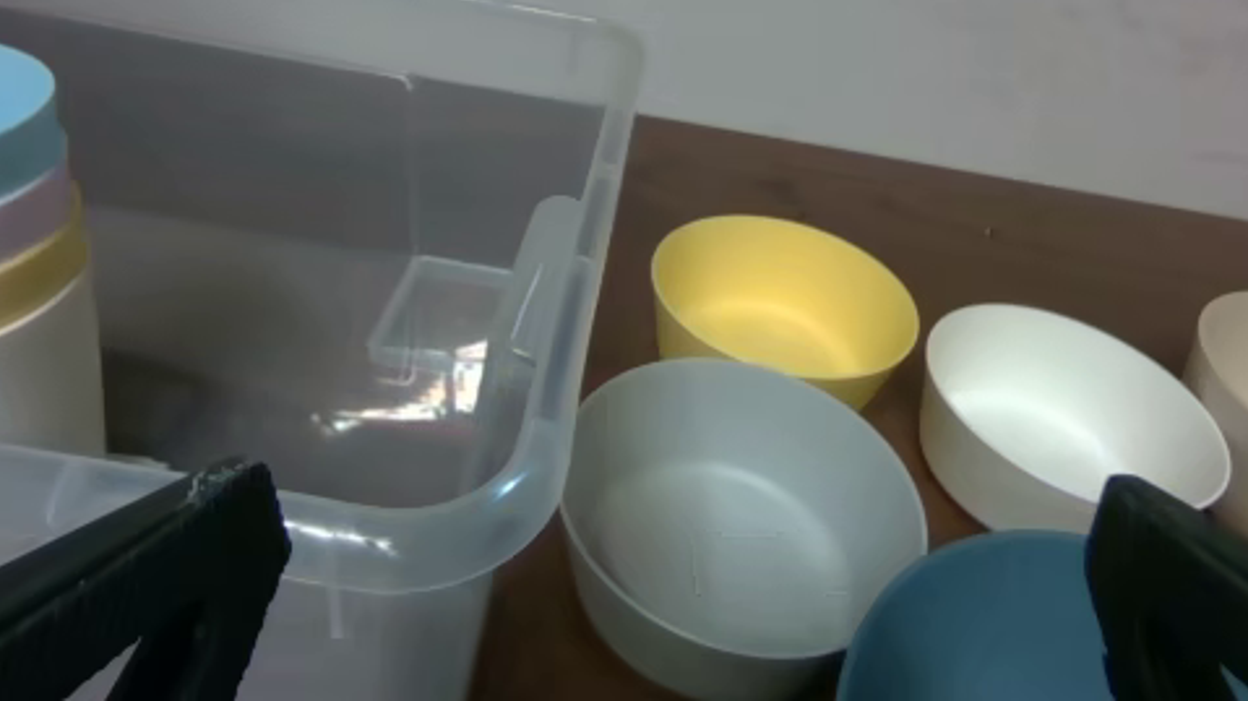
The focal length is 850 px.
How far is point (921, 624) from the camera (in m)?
0.233
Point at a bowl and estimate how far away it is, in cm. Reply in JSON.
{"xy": [741, 509], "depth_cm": 31.0}
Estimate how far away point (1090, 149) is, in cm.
60.4
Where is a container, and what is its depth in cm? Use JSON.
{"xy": [1059, 413], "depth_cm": 38.4}
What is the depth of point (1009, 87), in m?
0.583
